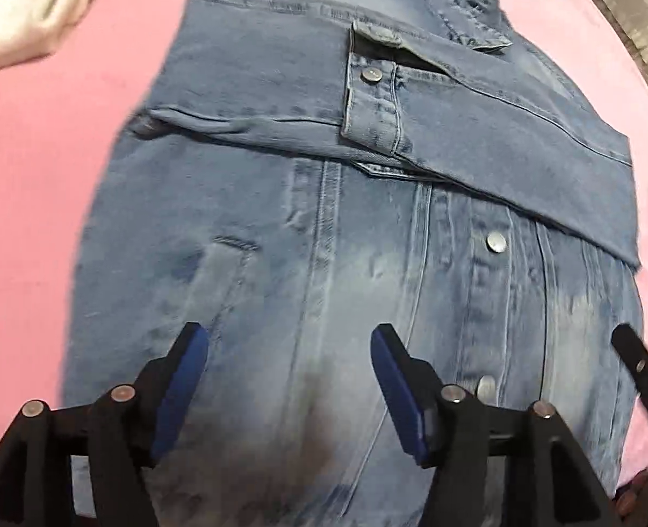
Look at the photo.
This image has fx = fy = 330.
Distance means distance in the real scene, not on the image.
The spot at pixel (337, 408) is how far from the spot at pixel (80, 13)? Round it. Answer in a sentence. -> They're about 20 inches apart.
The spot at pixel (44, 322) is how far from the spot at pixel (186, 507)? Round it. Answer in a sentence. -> They're about 6 inches apart.
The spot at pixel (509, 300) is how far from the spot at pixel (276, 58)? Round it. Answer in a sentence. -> They're about 11 inches apart.
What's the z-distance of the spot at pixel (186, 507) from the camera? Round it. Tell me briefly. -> 6 inches, roughly.
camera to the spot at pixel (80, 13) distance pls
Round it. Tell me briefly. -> Around 9 inches.
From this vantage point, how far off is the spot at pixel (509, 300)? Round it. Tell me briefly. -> 10 inches from the camera.
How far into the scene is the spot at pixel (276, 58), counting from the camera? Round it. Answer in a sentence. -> It's roughly 10 inches from the lens.
